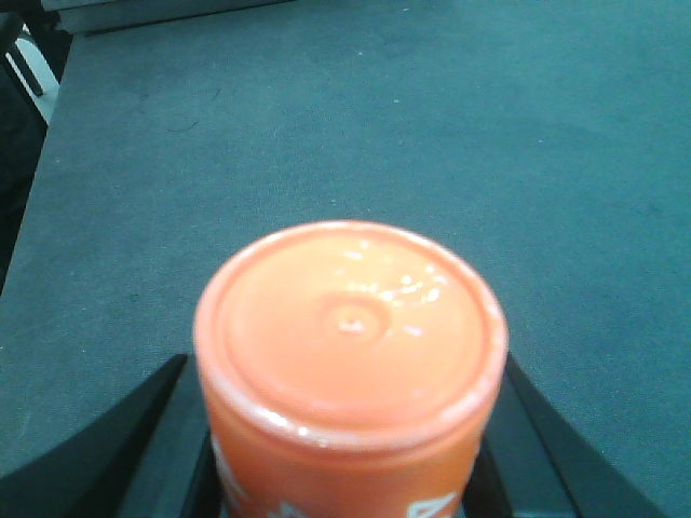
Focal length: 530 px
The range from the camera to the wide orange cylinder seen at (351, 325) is 8 cm.
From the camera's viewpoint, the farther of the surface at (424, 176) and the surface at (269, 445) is the surface at (424, 176).
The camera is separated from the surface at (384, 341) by 8 cm.
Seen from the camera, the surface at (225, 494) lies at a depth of 9 cm.
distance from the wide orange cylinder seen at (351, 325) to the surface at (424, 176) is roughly 49 cm
